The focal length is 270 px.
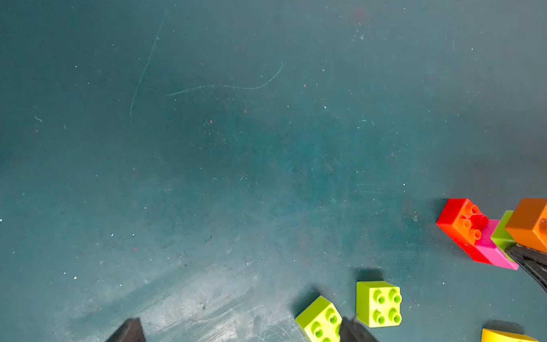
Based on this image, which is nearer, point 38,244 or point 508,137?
point 38,244

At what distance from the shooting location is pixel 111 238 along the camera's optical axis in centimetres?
19.2

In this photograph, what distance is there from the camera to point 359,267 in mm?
258

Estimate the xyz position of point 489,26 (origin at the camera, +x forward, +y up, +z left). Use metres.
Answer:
(0.339, 0.149, -0.238)

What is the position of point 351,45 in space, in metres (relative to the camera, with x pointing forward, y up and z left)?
(0.278, 0.112, -0.073)

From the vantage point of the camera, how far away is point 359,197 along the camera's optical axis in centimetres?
26.5

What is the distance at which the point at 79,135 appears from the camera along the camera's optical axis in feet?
0.63

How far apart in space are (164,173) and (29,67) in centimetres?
12.1

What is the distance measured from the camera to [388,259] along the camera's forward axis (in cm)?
26.9

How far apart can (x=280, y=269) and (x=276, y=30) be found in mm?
200

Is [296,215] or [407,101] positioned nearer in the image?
[296,215]

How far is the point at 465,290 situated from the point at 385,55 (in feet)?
0.78

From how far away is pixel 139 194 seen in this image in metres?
0.20

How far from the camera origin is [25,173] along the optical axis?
0.18 metres

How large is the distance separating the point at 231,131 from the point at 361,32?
0.16 meters

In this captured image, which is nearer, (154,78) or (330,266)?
(154,78)

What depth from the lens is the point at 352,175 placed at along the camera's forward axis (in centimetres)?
26.5
